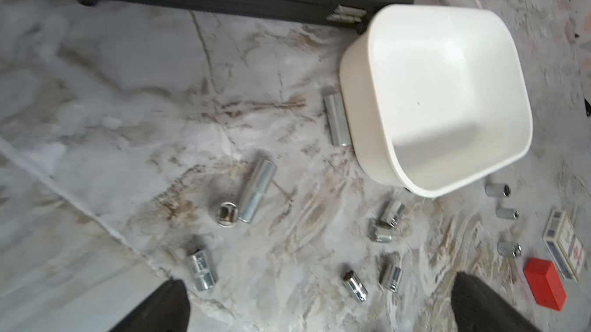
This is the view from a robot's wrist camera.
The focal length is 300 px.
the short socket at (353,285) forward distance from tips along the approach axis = 113 mm
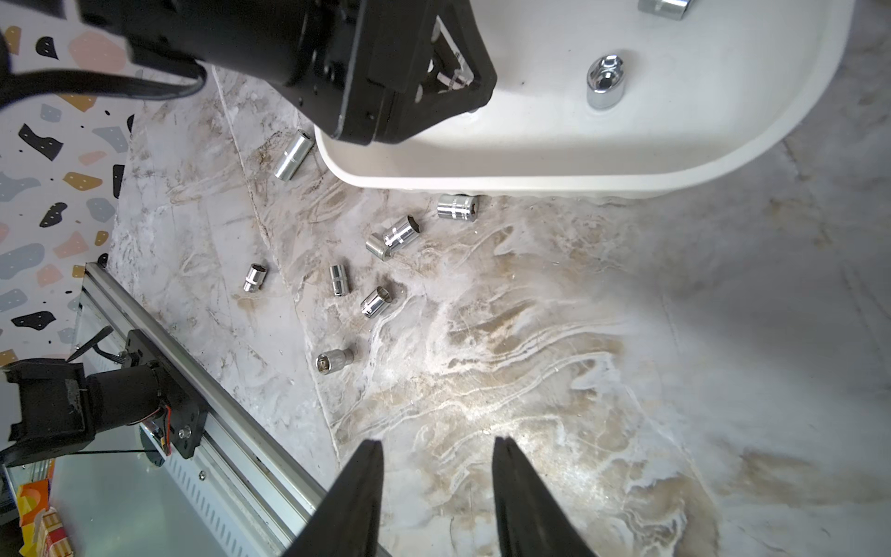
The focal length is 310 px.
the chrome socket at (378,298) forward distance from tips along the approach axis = 149 mm
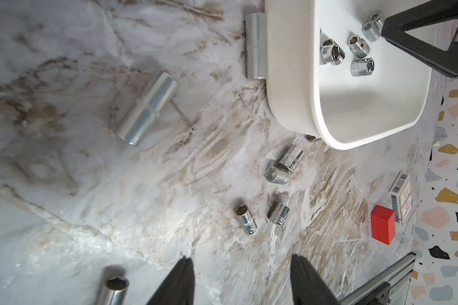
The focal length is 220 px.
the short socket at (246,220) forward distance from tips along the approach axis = 85 mm
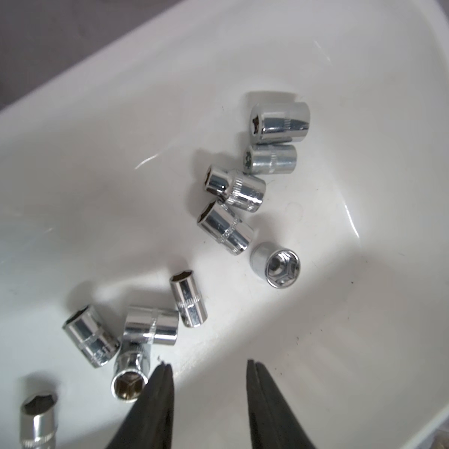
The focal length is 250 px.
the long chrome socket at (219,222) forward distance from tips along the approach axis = 46 mm
